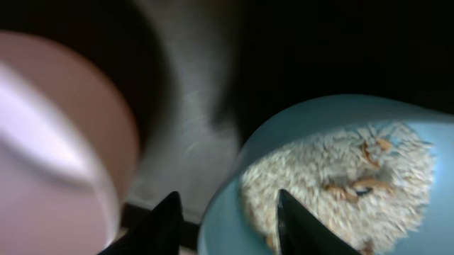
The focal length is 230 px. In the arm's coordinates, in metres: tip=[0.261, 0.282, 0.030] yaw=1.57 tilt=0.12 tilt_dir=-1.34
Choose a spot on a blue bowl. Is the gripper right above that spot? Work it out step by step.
Blue bowl: pixel (325, 113)
Where the gripper would land: (233, 158)
Offset right in the image ≈ 0.036 m
Offset up in the image ≈ 0.040 m
Image right, in the arm's axes = (cos(yaw), sin(yaw)) = (cos(1.57), sin(1.57)) = (0.001, 1.000)
Image up, in the arm's axes = (-sin(yaw), cos(yaw)) = (-1.000, 0.001)
Move = offset right * image right + offset up * image up = 0.036 * (0.001, 1.000) + 0.040 * (-1.000, 0.001) = (-0.040, 0.036) m
New position = tip + move = (0.261, 0.282) + (-0.040, 0.036) = (0.221, 0.318) m
Distance to move = sqrt((-0.040)^2 + 0.036^2) = 0.054 m
Lined up (within 0.02 m)? 0.054 >= 0.02, so no
